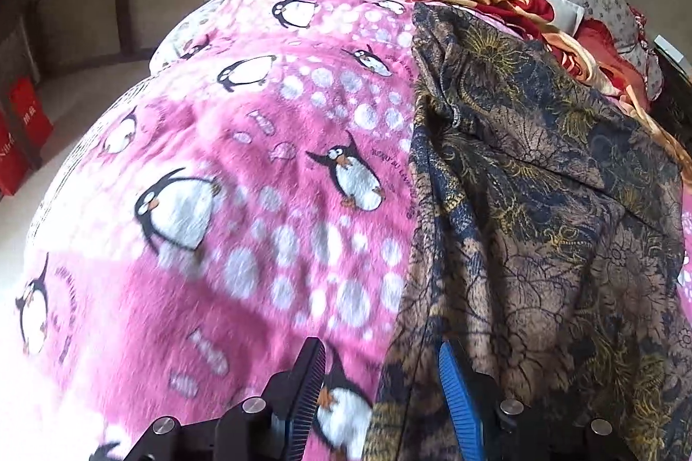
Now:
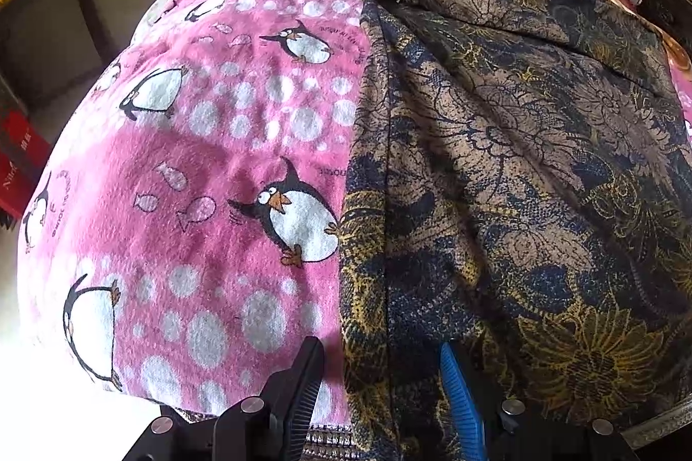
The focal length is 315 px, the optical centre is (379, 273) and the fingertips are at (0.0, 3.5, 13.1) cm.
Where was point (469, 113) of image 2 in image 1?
[495, 311]
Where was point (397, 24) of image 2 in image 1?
[447, 175]
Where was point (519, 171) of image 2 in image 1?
[523, 365]
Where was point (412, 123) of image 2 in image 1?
[447, 324]
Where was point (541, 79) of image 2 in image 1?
[571, 242]
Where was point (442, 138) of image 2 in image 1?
[466, 335]
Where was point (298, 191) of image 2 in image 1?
[345, 389]
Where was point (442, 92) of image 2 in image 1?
[478, 282]
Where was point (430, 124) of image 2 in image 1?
[460, 318]
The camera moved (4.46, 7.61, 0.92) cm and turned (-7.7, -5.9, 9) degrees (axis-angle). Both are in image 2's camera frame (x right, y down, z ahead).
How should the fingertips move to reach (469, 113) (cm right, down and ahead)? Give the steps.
In image 1: (495, 311)
Lens distortion: too large to triangulate
Depth by eye ≈ 15.0 cm
Right of the camera ≈ 4.9 cm
Down from the camera ≈ -8.6 cm
Offset = (right, down, depth) − fingertips = (4.9, -8.6, 15.0) − (0.0, 3.5, 13.1) = (4.9, -12.1, 1.9) cm
Would the fingertips close on that exact spot? no
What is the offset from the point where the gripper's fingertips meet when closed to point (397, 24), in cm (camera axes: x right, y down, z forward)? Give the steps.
In image 1: (447, 175)
Lens distortion: too large to triangulate
Depth by eye ≈ 16.5 cm
Right of the camera ≈ 1.2 cm
Down from the camera ≈ -17.0 cm
Offset = (right, down, depth) − fingertips = (1.2, -17.0, 16.5) − (0.0, 3.5, 13.1) = (1.2, -20.5, 3.4) cm
Would the fingertips close on that exact spot? no
